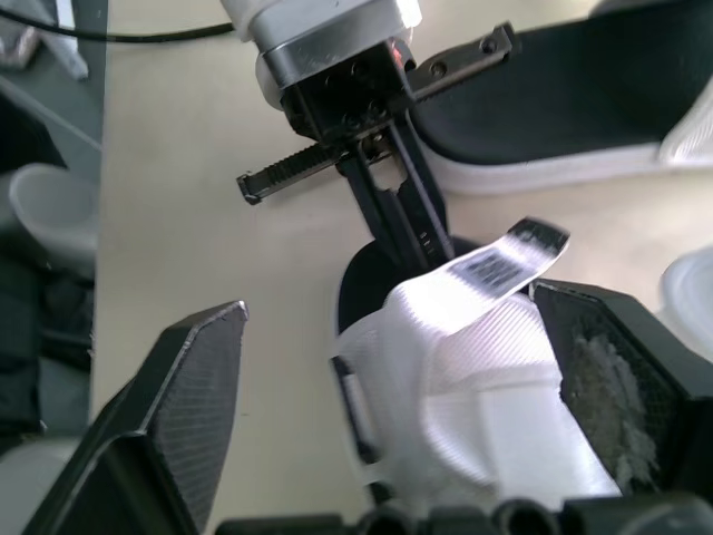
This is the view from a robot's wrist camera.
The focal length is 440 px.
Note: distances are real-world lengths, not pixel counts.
Question: what is distance between the spot at pixel 418,297 and the spot at pixel 441,62
Use a full sentence.
Answer: A string stretched from the spot at pixel 418,297 to the spot at pixel 441,62 would measure 3.2 inches.

Question: does the camera sit more than 14 inches from the spot at pixel 441,62
Return a boolean.
Answer: false

Question: How far from the camera would you say the spot at pixel 418,297 is? Use a full sentence.
Answer: Relative to the camera, the spot at pixel 418,297 sits at a depth of 4.6 inches.

